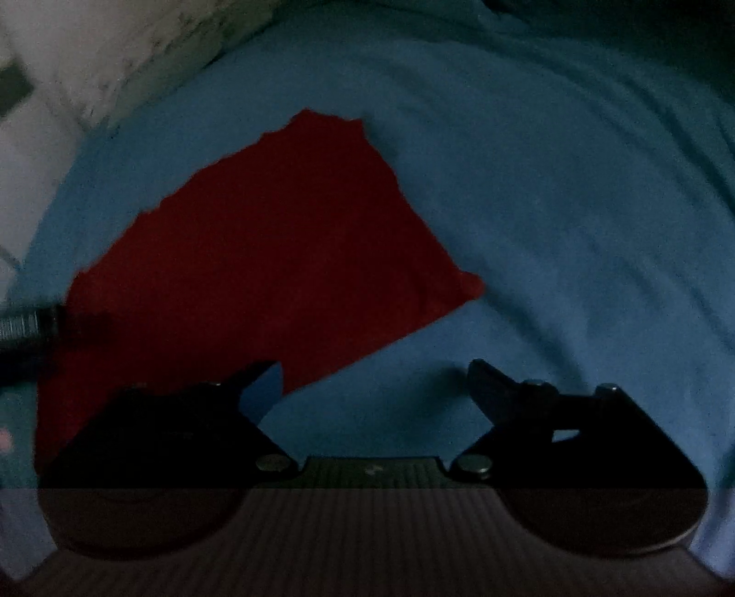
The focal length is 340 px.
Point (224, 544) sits 4 centimetres from the camera.
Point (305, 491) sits 5 centimetres from the camera.
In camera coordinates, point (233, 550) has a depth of 4 centimetres.
